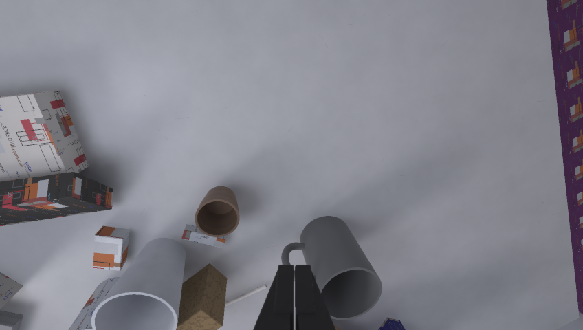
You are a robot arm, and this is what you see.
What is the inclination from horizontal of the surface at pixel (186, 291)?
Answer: 90°
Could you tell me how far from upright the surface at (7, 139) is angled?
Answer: 90°
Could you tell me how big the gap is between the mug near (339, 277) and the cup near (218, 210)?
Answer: 7.2 cm
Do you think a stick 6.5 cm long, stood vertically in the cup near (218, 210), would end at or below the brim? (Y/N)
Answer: N
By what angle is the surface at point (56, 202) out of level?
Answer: 49°
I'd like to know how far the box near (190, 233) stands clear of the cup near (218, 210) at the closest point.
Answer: 2.7 cm
